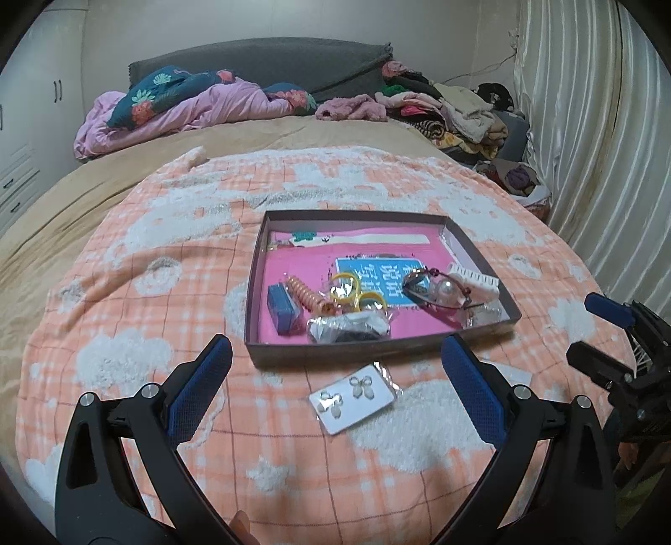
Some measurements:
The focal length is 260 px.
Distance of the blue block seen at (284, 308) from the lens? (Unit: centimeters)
24.1cm
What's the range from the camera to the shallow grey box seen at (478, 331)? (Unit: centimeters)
23.8cm
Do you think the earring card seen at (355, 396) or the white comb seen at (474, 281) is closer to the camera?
The earring card
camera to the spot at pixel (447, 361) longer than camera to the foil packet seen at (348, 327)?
No
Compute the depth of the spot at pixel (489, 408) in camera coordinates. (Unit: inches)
2.4in
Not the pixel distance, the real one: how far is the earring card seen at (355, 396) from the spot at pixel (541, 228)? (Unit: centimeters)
63.2cm
